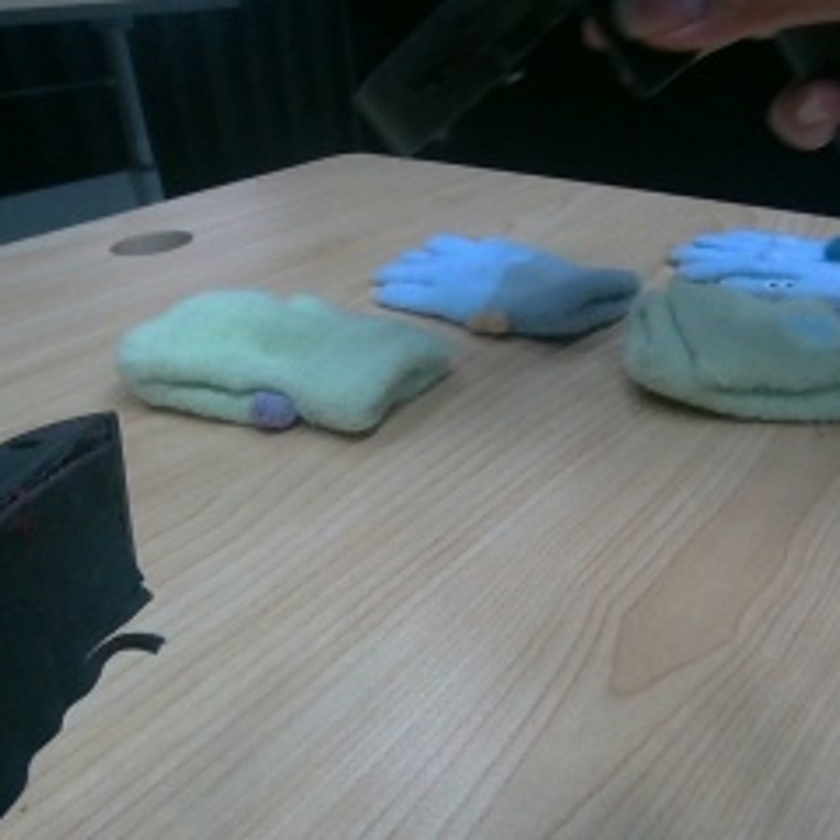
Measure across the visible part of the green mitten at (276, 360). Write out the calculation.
True span ≈ 11.6 cm
Endpoints: (120, 348), (441, 374)
Span in the image = √((441 − 120)² + (374 − 348)²) = 322 px
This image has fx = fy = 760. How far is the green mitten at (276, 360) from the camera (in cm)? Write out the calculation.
Distance from the camera = focal length × true span / span in the image = 760 × 11.6 / 322 = 27.4 cm
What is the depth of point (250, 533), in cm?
21.4
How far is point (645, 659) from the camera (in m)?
0.168
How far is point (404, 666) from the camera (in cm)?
17.0
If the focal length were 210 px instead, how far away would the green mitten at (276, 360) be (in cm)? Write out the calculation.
Distance from the camera = focal length × true span / span in the image = 210 × 11.6 / 322 = 7.6 cm
